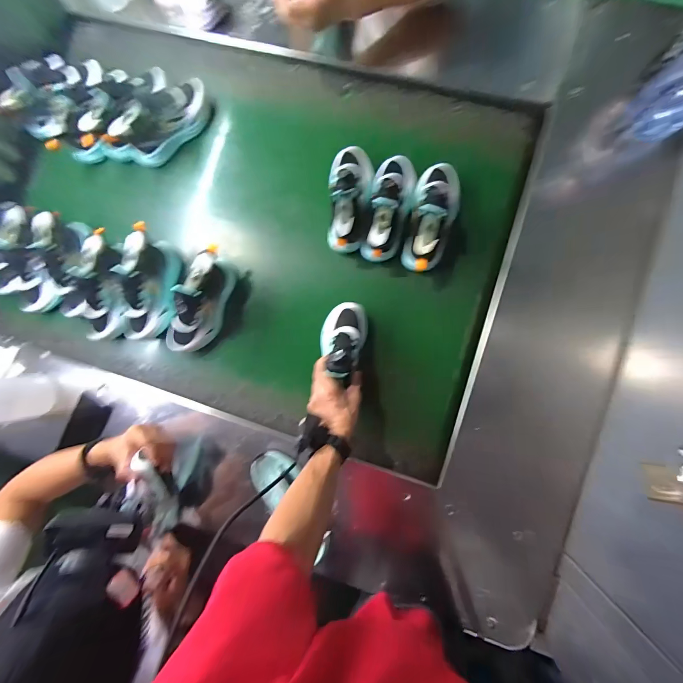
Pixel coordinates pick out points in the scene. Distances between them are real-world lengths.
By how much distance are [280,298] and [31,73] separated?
687 mm

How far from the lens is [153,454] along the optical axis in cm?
50.5

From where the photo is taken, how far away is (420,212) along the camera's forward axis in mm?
563

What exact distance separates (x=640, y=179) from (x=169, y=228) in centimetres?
110.4

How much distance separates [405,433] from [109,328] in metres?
0.677

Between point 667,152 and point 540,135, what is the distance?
0.236 meters

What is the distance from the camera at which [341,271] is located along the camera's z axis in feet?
2.238

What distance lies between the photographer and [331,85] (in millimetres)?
684

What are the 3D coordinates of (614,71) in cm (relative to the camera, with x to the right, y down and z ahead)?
(57.2, -56.5, 64.8)

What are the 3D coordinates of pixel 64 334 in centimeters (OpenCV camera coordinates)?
(-62.1, -1.6, 69.4)

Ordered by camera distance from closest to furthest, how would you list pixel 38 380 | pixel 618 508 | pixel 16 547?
pixel 618 508, pixel 16 547, pixel 38 380

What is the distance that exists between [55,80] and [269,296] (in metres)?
0.649

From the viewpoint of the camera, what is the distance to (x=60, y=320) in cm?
68.1

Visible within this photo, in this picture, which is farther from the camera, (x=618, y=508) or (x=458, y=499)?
(x=458, y=499)

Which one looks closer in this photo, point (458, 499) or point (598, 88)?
point (458, 499)

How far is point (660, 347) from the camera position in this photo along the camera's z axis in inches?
22.07

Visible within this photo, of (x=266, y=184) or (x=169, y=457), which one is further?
(x=266, y=184)

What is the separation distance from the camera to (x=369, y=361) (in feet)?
2.175

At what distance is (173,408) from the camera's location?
678 mm

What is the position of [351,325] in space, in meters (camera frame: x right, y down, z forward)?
(0.020, -0.031, 0.610)

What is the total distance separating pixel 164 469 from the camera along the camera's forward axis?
0.522 m

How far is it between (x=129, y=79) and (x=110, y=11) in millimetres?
232

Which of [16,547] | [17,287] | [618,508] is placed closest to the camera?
[618,508]
